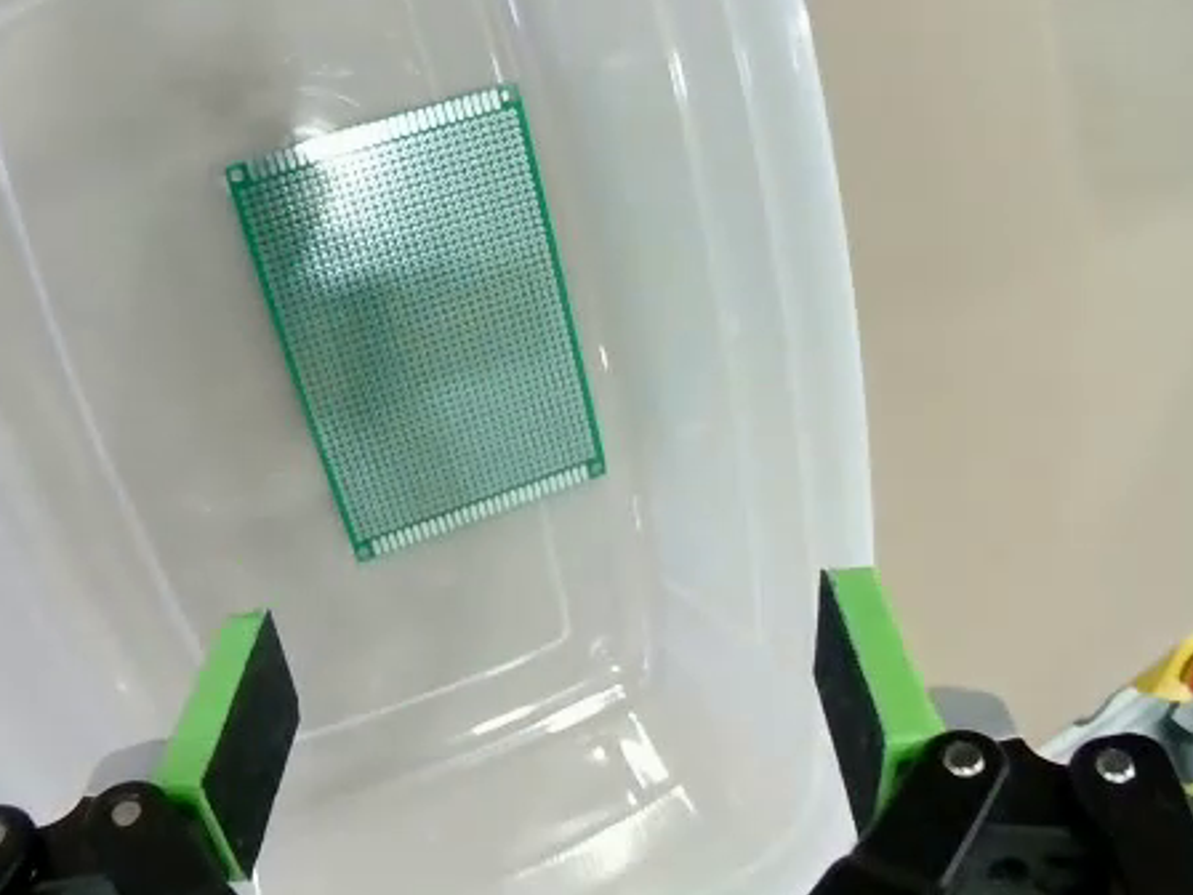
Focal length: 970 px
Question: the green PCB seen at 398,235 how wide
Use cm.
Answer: 8.1 cm

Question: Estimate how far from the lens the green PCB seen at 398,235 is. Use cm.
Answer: 26.0 cm

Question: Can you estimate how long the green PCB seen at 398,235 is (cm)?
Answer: 12.1 cm

